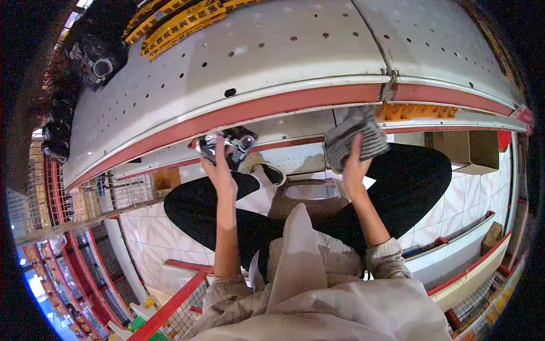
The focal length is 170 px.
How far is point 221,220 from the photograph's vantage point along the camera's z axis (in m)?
0.349

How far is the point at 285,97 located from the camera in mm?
119

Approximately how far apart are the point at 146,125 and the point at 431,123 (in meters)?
0.566

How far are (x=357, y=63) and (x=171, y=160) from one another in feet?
1.740

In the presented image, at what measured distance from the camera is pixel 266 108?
12.9 centimetres

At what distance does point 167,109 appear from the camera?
0.124 meters

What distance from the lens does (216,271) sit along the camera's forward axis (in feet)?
1.100

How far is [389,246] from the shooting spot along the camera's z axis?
0.989 feet

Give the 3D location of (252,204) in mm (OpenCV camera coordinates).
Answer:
(-122, 179, 1025)

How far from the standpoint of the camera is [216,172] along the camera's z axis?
33.8 cm

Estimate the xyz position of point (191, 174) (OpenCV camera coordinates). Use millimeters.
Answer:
(-464, 0, 917)

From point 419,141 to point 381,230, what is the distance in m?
0.636

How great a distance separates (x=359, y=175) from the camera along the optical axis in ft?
0.946

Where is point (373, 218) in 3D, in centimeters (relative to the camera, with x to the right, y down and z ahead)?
(20.8, 9.2, 31.2)

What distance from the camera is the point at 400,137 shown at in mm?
651

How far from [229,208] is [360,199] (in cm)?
26.8

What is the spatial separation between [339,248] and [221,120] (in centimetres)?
38.8
